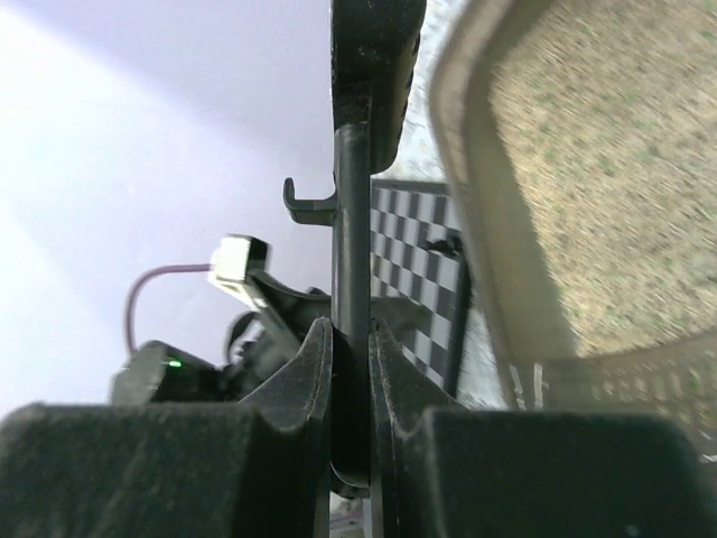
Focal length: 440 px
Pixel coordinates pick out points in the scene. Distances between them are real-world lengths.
The estimated distance from the spot at column 219, row 53 to the spot at column 120, row 156 is 24 cm.
Straight-line distance, the spot at column 92, row 163 to the spot at column 462, row 353: 64 cm.
In the real scene, the spot at column 343, row 216 and the spot at column 444, row 86 are separated by 29 cm, point to point.
Between the spot at column 444, row 86 and the spot at column 49, row 65, the more distant from the lens is the spot at column 49, row 65.
The estimated depth of the spot at column 462, row 353 from the camera is 52 cm.
Looking through the camera, the spot at column 343, row 216 is about 14 cm away.
Along the camera's viewing axis, the spot at column 92, row 163 is 70 cm out.
The camera's distance to the spot at column 120, row 156 comes out to 71 cm.
